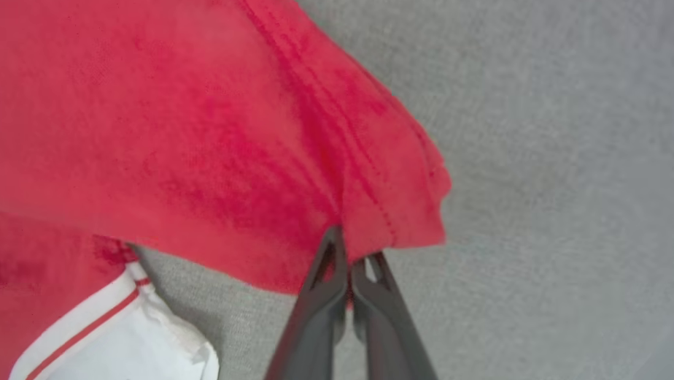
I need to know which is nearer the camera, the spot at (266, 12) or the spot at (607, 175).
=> spot at (266, 12)
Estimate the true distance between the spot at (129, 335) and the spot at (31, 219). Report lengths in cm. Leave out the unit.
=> 7.9
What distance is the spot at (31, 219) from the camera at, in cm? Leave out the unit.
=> 18.0
